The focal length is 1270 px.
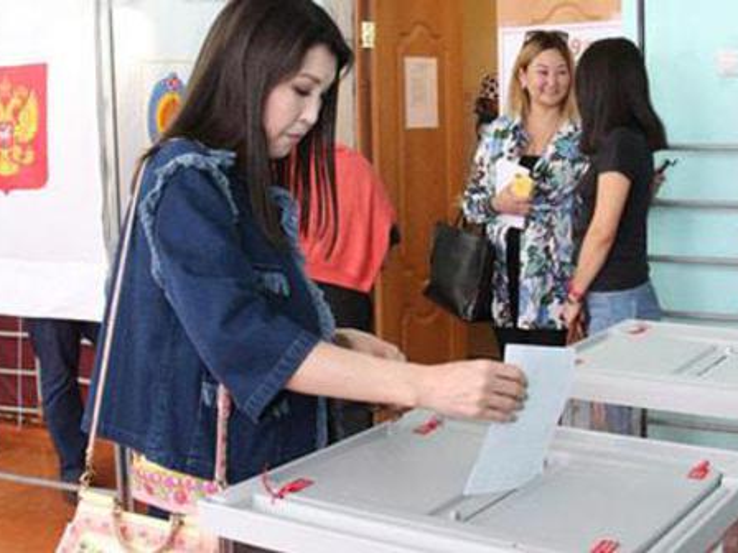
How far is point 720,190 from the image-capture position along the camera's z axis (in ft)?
12.0

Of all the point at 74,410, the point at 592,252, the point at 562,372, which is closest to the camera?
the point at 562,372

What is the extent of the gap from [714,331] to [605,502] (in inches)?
43.2

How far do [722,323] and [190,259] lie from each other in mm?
2580

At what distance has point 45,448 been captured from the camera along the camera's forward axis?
494 cm

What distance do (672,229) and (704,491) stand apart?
2407mm

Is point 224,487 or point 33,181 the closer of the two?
point 224,487

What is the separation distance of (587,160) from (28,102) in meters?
1.59

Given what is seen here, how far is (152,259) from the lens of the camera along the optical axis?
1.51 metres

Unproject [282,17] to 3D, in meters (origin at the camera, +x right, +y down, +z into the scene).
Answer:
(-0.10, -0.31, 1.51)

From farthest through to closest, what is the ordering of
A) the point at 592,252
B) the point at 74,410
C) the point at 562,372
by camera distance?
the point at 74,410
the point at 592,252
the point at 562,372

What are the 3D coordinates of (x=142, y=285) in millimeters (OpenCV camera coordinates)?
(-274, 11, 1539)

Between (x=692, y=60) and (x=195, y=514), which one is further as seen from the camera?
(x=692, y=60)

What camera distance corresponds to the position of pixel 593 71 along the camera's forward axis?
3.24m

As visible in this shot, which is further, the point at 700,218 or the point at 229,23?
the point at 700,218

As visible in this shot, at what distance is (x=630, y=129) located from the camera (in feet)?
10.6

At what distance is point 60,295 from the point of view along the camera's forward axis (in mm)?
3602

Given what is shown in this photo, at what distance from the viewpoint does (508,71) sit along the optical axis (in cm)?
487

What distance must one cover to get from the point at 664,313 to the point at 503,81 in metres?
1.48

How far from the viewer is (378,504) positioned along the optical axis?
137 centimetres

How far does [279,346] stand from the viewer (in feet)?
4.68

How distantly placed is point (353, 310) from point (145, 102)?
2.76ft

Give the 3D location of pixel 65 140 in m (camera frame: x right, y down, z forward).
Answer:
(-0.85, -0.38, 3.56)
